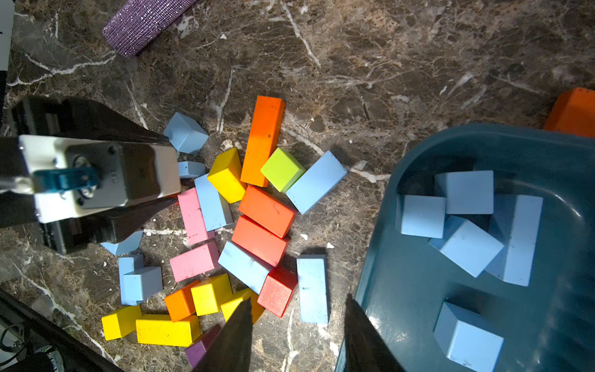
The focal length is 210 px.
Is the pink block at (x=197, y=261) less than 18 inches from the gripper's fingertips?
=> Yes.
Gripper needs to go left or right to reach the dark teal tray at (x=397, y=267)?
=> right
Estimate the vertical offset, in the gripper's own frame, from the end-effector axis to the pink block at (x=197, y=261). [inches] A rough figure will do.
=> 4 down
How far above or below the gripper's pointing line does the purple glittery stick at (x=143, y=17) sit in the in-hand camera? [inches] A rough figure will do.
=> 6 up
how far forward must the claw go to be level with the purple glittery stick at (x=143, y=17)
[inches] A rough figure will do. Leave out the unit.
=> 10
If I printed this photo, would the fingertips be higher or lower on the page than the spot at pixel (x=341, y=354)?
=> Higher.
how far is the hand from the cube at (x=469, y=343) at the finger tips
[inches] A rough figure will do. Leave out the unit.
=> 6
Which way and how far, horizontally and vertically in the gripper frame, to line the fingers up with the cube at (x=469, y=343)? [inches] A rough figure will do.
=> 5 right; 3 down
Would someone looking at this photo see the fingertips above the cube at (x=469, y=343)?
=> Yes.
